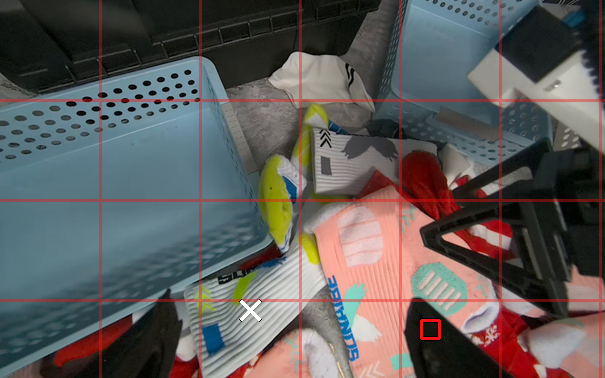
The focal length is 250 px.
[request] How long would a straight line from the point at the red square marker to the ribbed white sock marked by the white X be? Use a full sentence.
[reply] The ribbed white sock marked by the white X lies at a distance from the point at the red square marker of about 19.0 cm.
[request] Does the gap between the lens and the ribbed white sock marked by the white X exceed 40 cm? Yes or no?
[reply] no
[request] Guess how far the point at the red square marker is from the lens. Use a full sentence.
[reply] The point at the red square marker sits 8.5 cm from the camera.
